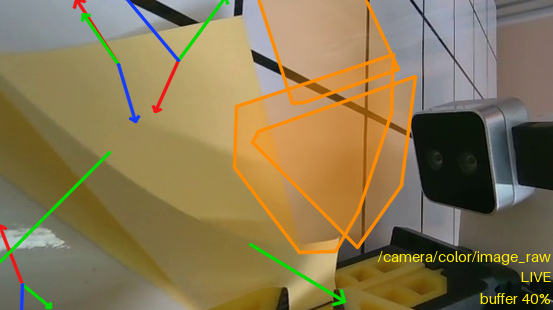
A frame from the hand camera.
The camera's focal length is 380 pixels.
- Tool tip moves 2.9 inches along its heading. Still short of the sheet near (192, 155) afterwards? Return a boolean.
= false
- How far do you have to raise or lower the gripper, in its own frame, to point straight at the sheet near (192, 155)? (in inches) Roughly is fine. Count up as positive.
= 1
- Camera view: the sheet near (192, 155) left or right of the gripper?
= left
